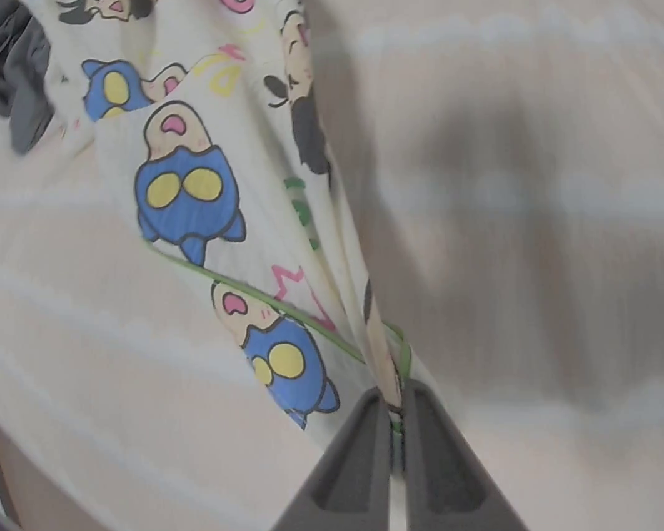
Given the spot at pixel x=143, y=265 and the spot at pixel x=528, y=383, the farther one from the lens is the spot at pixel x=143, y=265.
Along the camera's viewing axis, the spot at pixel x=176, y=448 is 5.6 in out.
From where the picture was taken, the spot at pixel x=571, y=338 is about 3.4 in away.
